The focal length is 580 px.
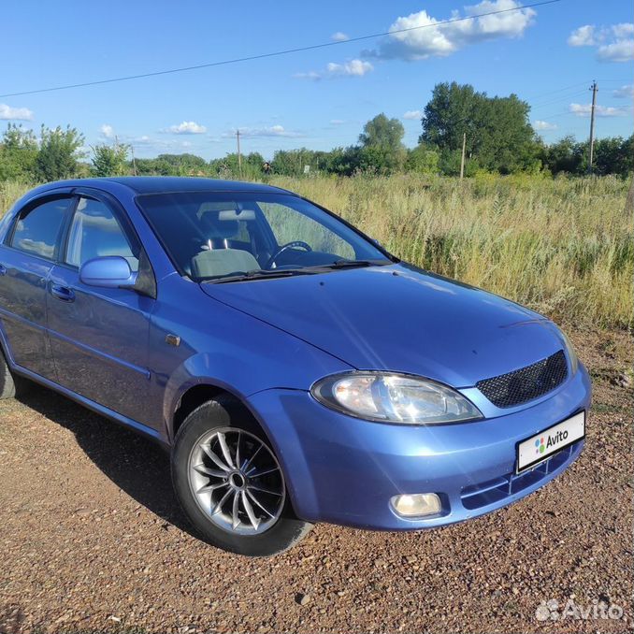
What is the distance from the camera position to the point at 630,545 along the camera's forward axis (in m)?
2.58

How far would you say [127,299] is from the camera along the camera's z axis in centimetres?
292

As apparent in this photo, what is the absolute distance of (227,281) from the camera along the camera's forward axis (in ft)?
9.31

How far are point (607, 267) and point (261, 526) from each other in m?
5.64

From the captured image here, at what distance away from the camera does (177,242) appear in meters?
3.03

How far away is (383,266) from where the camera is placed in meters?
3.54

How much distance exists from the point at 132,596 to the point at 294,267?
1.78m

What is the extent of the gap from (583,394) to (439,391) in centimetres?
92

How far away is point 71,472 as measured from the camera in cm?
331

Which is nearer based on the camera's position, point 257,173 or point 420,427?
point 420,427

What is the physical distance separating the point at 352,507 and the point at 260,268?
146cm

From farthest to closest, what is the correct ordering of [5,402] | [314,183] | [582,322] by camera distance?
[314,183]
[582,322]
[5,402]

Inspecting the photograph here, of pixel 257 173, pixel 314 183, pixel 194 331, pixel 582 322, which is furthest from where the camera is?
pixel 257 173

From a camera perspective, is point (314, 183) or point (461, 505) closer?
point (461, 505)

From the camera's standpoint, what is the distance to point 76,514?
2.88m

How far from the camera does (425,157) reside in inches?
2035

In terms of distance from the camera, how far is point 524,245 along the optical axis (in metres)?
7.35

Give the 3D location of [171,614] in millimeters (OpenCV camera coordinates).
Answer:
(-547, 1120, 2184)

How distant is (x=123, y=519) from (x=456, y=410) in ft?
5.67

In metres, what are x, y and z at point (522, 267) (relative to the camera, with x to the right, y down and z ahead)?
(2.48, -0.59, 7.01)

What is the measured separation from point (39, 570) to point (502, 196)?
12.6 metres

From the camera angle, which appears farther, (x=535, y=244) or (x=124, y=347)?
(x=535, y=244)

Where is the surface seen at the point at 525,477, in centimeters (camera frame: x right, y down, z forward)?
(86, 66, 238)
